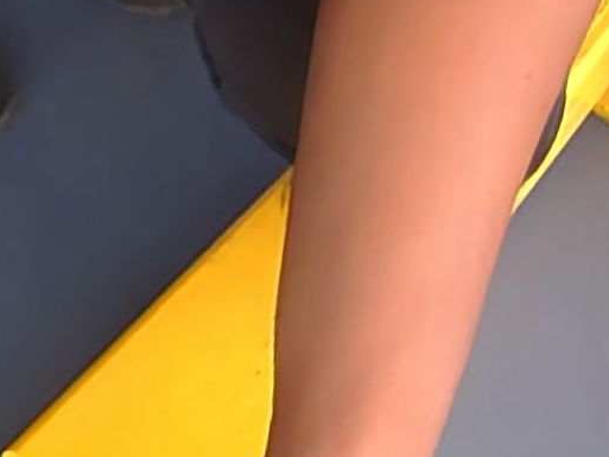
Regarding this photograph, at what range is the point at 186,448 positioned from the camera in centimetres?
43.0

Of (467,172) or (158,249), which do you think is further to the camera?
(158,249)

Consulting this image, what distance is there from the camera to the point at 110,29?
0.751 m

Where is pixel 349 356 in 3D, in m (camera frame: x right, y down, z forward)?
(0.013, 0.036, 0.269)

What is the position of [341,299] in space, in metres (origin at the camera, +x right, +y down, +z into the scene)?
(0.011, 0.021, 0.276)

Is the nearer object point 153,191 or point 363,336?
point 363,336

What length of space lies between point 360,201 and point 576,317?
38.3cm

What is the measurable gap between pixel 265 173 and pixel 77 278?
0.151m

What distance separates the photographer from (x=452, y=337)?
279 millimetres

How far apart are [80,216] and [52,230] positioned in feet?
0.069

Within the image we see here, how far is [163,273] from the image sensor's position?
67.9cm

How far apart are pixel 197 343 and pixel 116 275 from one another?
0.788 feet

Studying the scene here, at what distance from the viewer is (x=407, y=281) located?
0.274 meters

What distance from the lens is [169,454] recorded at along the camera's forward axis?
42.9cm

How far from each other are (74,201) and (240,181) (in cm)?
12.2

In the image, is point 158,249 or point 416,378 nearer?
point 416,378

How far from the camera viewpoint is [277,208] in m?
0.501

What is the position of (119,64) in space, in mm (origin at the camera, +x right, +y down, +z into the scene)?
(-144, -129, 741)

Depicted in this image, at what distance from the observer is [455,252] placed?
281mm

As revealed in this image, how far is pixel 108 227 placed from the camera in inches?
27.47

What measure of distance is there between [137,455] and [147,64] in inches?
15.29
